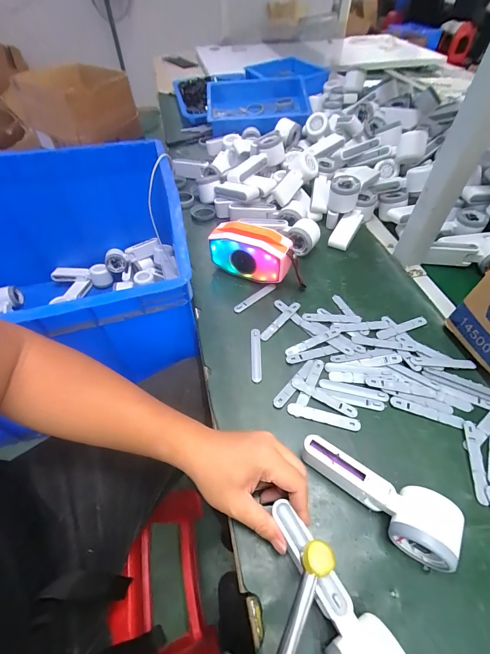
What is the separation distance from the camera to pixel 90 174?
679 mm

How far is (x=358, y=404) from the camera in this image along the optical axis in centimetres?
41.4

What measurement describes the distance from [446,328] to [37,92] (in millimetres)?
1463

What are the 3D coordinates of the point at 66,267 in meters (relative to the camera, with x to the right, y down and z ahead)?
(-0.527, -0.176, 0.882)

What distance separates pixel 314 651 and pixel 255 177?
2.420 ft

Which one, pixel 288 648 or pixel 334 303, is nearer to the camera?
pixel 288 648

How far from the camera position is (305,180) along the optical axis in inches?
26.31

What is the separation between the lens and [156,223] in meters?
0.788

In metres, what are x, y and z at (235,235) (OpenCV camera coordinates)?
(-0.016, -0.154, 0.501)

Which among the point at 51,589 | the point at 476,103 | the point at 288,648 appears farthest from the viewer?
the point at 476,103

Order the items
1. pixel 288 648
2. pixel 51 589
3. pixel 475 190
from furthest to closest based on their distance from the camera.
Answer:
pixel 475 190
pixel 51 589
pixel 288 648

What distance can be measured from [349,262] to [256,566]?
1.673ft

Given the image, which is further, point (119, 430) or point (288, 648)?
point (119, 430)

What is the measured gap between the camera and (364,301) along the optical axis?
52.9 centimetres

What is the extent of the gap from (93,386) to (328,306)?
0.384m

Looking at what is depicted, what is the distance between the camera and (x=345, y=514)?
34.0 centimetres

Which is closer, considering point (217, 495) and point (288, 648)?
point (288, 648)

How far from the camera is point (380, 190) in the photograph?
0.667m

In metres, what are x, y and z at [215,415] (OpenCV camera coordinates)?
(-0.041, 0.121, 0.410)

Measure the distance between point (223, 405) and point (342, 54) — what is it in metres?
1.682

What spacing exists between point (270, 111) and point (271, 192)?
15.17 inches

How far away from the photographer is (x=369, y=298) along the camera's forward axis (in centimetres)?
53.1

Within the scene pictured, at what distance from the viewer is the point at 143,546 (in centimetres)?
53.9
